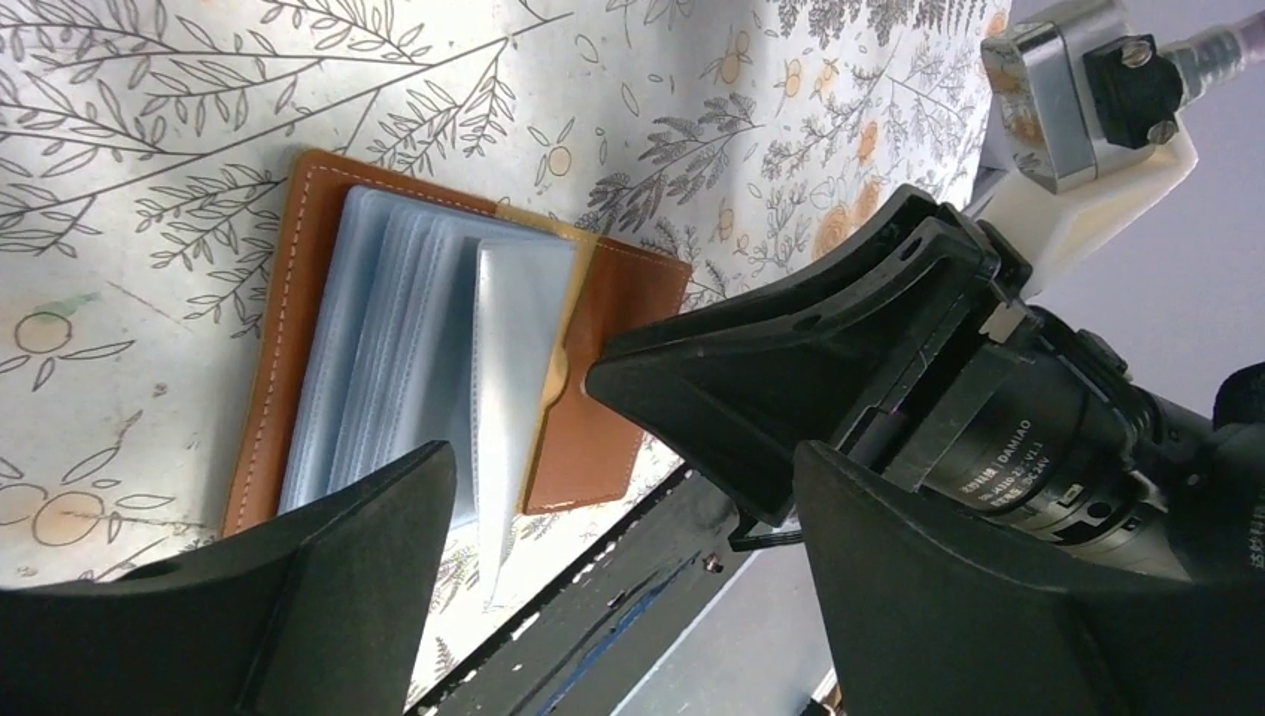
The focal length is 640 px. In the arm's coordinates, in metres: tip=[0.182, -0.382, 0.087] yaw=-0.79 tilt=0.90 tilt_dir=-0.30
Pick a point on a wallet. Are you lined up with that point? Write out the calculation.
Wallet: pixel (507, 249)
Where the gripper would land if lowered vertically: (478, 365)
Offset right in the picture ≈ 0.014 m
Offset up in the picture ≈ 0.031 m
Picture right, in the arm's axes = (cos(yaw), sin(yaw)) = (cos(-0.79), sin(-0.79)) = (0.704, -0.710)
Picture up, in the arm's axes = (-sin(yaw), cos(yaw)) = (0.710, 0.704)
Move = offset right * picture right + offset up * picture up = 0.014 * (0.704, -0.710) + 0.031 * (0.710, 0.704) = (0.032, 0.012) m
Goal = tip + move = (0.182, -0.382) + (0.032, 0.012) = (0.214, -0.370) m
Distance to move = sqrt(0.032^2 + 0.012^2) = 0.034 m
Lined up (within 0.02 m)? 0.034 >= 0.02, so no
